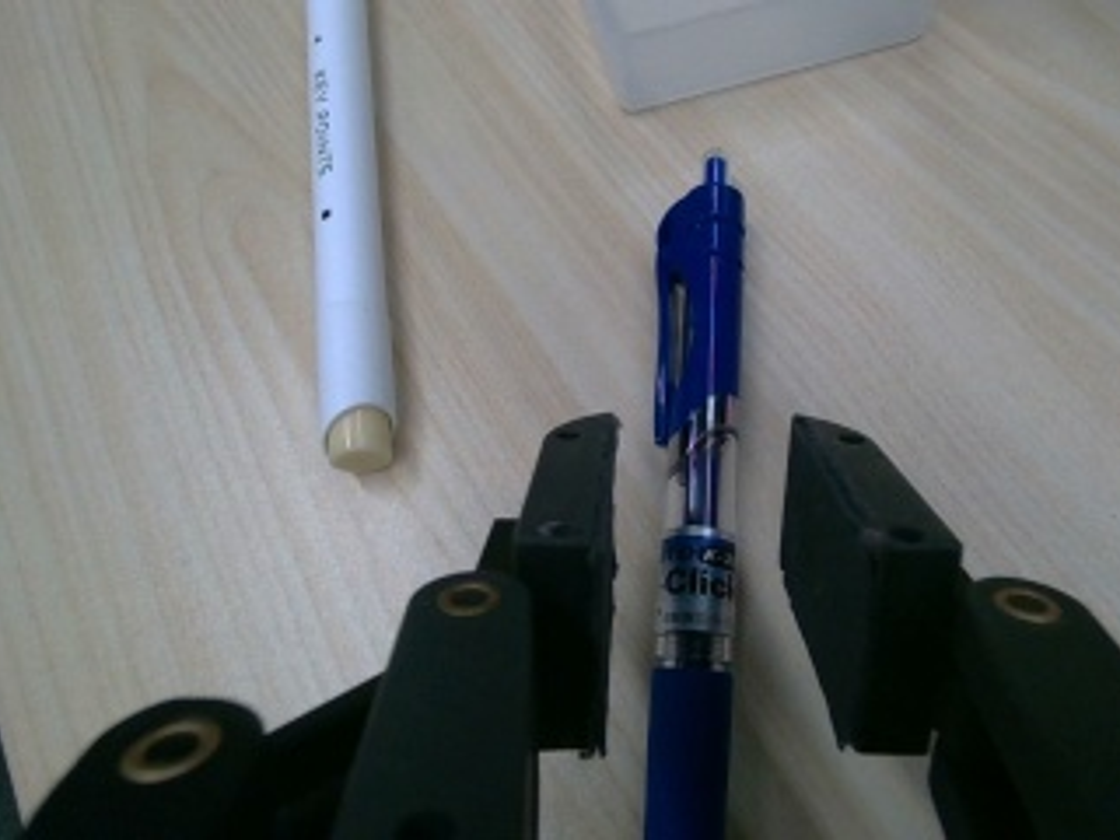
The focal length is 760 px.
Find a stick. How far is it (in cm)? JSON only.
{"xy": [348, 211], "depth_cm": 14.2}
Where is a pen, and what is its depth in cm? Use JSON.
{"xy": [698, 316], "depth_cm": 13.1}
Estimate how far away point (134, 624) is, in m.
0.126
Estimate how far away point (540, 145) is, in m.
0.161
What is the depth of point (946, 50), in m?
0.164
